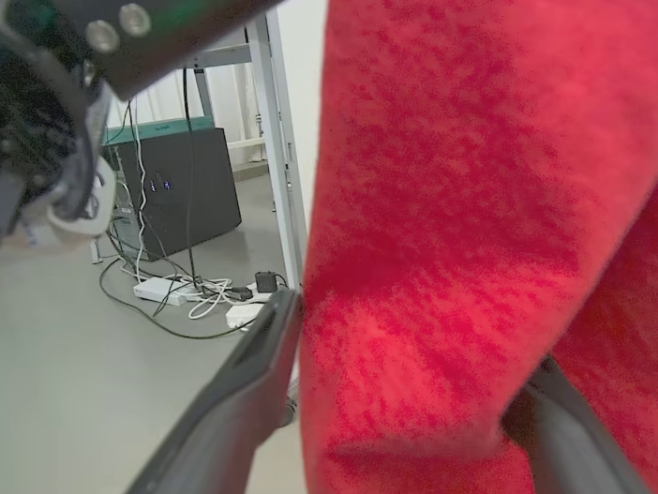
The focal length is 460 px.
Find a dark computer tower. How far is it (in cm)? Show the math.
Location: (176, 186)
Edges: (161, 135), (198, 242)
Apparent size = √((198 − 161)² + (242 − 135)²) = 113 px
Real size ≈ 48.1 cm
Distance from the camera = focal length × real size ÷ apparent size = 460 × 48.1 ÷ 113 = 195.8 cm
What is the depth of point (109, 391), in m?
1.027
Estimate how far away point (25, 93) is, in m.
0.068
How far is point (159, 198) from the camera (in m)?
1.774
